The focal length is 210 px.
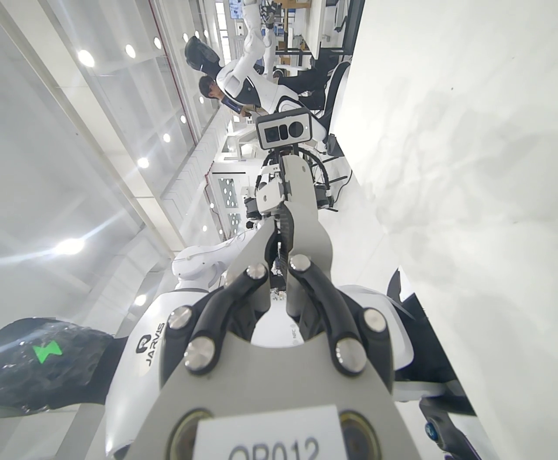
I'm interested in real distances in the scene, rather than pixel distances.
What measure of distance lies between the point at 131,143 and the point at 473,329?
5215 mm

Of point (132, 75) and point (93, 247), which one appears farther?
point (132, 75)

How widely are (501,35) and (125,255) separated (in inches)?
201.69

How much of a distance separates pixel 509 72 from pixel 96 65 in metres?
5.071

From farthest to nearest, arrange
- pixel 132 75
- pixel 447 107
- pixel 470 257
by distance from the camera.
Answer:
pixel 132 75 → pixel 447 107 → pixel 470 257

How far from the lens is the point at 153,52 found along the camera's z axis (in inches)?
166.80

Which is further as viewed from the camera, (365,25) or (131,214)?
(131,214)

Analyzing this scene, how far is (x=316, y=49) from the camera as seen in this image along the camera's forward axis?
45.06 inches

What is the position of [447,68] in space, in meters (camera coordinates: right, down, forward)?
(0.170, -0.155, 0.202)

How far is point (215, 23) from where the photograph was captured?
4.713 metres

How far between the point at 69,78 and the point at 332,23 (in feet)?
12.263

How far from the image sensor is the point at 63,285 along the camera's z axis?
2839mm

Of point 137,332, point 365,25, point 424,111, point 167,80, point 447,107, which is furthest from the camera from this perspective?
point 167,80

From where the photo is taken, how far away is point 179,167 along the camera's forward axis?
523.7 cm

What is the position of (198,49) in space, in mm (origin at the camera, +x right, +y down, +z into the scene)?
(-615, -1255, 1439)

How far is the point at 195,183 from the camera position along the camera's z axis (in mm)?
5513

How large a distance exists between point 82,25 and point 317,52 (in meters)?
4.242

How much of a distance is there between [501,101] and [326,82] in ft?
7.159

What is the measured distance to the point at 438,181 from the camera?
212mm

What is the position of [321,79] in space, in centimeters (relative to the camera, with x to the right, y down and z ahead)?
(38.8, -136.5, 192.0)

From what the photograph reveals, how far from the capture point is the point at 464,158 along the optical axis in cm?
18.4

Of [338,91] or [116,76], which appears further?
[116,76]

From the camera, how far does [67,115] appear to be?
2924mm
